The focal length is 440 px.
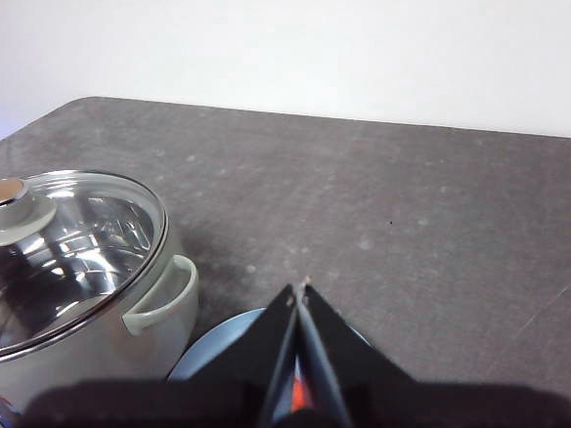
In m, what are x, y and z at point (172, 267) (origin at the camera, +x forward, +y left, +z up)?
(0.380, 0.096, -0.046)

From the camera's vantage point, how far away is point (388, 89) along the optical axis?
0.752 meters

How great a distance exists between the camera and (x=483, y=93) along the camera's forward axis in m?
0.697

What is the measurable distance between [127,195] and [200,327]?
6.13 inches

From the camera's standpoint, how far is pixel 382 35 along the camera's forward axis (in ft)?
2.307

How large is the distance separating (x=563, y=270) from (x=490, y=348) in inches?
5.64

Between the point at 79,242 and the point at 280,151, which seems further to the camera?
the point at 280,151

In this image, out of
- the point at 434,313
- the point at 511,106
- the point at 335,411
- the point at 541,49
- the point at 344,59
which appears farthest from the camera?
the point at 344,59

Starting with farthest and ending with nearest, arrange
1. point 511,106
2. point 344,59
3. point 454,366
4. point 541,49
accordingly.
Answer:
point 344,59 > point 511,106 > point 541,49 > point 454,366

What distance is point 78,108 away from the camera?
967 mm

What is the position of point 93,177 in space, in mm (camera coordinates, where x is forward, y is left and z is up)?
(452, 194, 37)

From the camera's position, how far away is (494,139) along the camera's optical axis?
2.294 feet

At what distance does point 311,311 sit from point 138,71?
93.2 centimetres

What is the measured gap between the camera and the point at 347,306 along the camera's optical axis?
1.540 ft

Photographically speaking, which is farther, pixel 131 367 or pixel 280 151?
pixel 280 151

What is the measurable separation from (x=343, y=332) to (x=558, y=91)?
0.714 m

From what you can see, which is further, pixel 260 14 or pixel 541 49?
pixel 260 14

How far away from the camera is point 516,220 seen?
0.544 metres

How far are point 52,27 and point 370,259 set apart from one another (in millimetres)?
843

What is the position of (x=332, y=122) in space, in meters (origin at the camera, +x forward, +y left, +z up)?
(0.803, -0.087, 0.168)

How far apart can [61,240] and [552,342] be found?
49.7cm

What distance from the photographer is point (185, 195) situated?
662 mm

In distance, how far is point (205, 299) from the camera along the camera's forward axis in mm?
497
